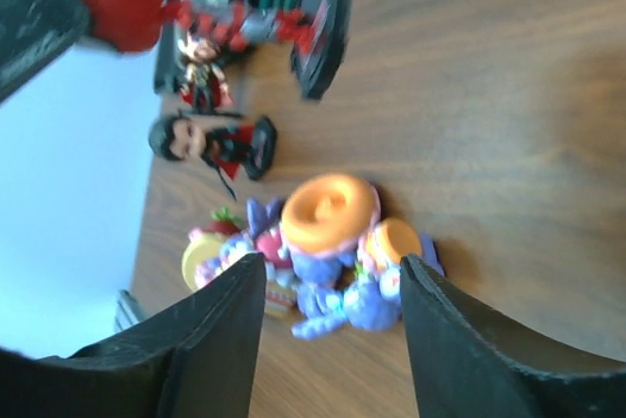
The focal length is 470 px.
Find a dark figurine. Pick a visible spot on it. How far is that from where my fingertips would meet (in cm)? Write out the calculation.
Where the fingertips would meet: pixel (329, 262), depth ≈ 14.9 cm
Dark figurine: pixel (225, 148), depth ≈ 40.3 cm
Forward = object depth − fingertip depth = 40.3 − 14.9 = 25.4 cm
Right of the fingertips ≈ -9.2 cm
Down from the fingertips ≈ -6.8 cm
Distance = √(forward² + right² + down²) = √(25.4² + (-9.2)² + (-6.8)²) = 27.9 cm
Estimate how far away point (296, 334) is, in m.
0.263
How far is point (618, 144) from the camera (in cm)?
17.3
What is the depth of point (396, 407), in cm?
24.8
